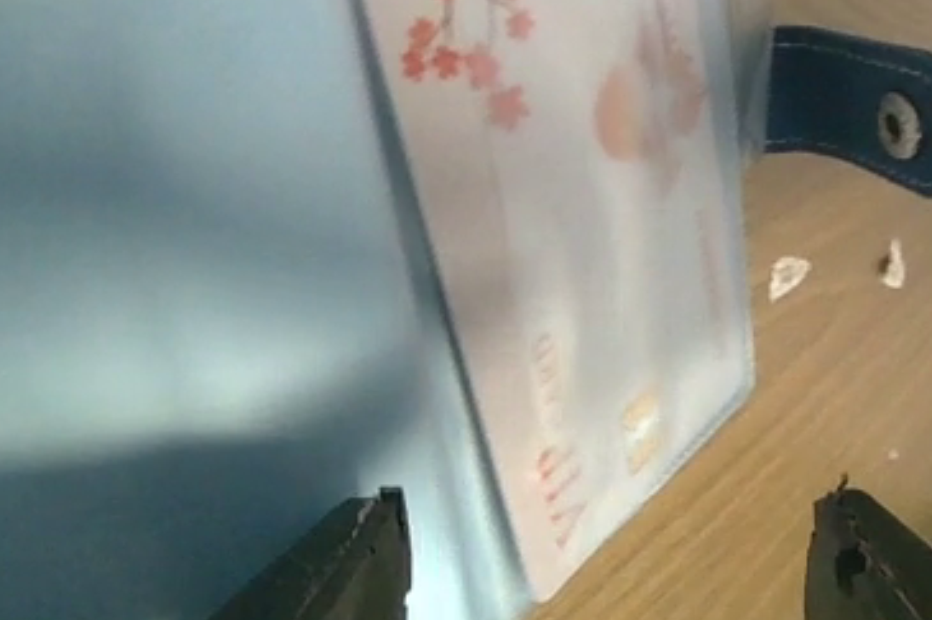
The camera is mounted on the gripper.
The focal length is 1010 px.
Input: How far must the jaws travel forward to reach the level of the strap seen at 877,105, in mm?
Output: Roughly 69 mm ahead of the tips.
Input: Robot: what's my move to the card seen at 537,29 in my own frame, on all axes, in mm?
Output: 8 mm left, 40 mm up and 40 mm forward in the gripper frame.
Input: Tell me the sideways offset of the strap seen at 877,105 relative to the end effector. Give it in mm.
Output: 40 mm right or so.
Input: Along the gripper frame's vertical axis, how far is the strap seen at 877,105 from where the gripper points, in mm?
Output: I'd say 21 mm up.
